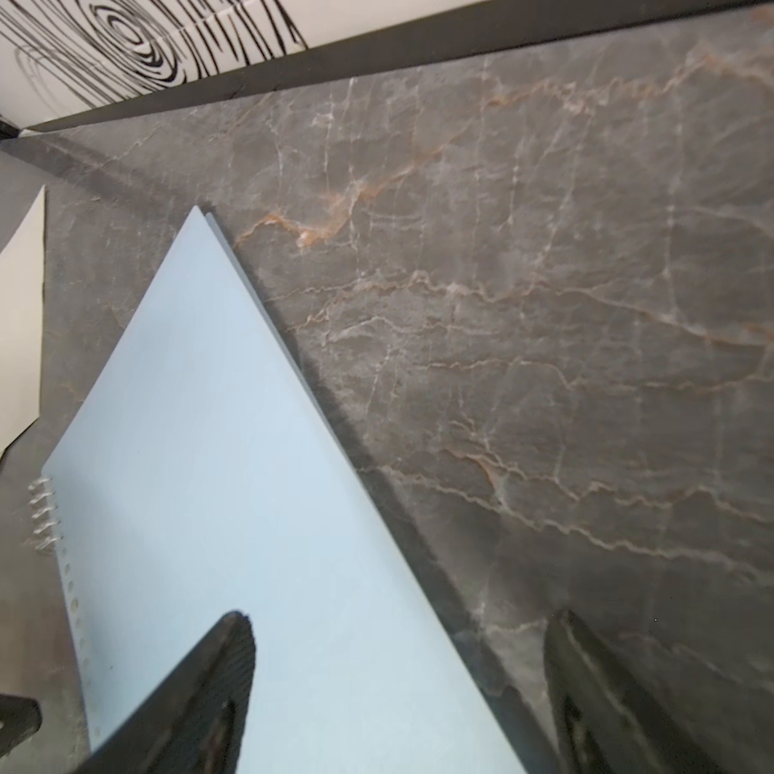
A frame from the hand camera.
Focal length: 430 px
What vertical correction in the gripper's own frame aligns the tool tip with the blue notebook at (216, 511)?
Move the gripper 3.2 centimeters down.
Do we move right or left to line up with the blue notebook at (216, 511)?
Left for the blue notebook at (216, 511).
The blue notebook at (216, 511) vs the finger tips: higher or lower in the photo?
The blue notebook at (216, 511) is higher in the photo.
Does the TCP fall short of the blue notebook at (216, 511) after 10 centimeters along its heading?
no
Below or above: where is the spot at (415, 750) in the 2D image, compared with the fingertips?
The spot at (415, 750) appears below the fingertips in the 2D image.
